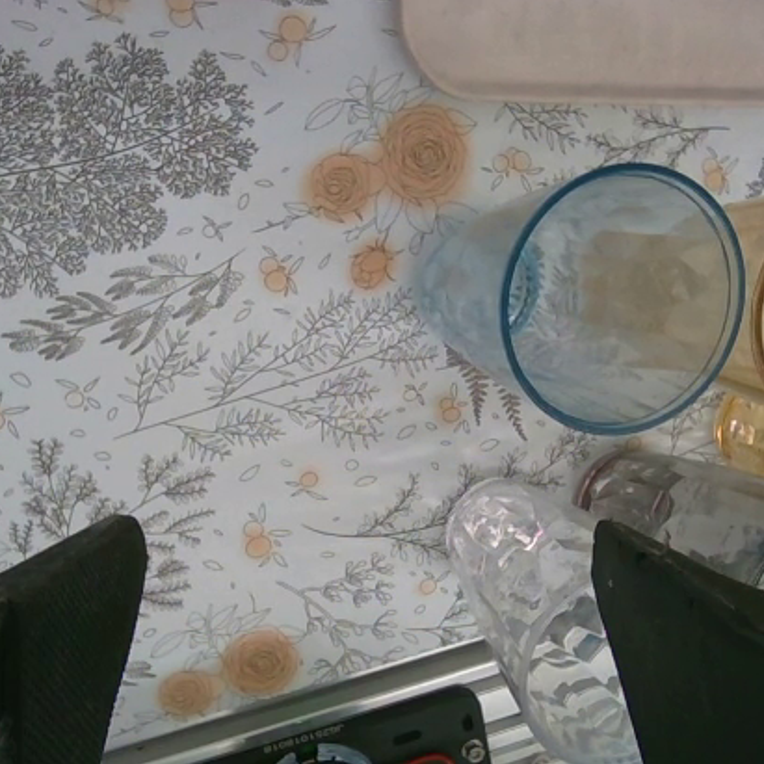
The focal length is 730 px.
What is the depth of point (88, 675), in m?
0.119
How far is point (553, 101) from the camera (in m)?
0.340
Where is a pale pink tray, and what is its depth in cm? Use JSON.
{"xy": [545, 49], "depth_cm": 33.2}
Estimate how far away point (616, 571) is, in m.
0.133
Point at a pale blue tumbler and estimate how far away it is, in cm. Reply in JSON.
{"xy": [645, 240], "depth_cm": 26.4}
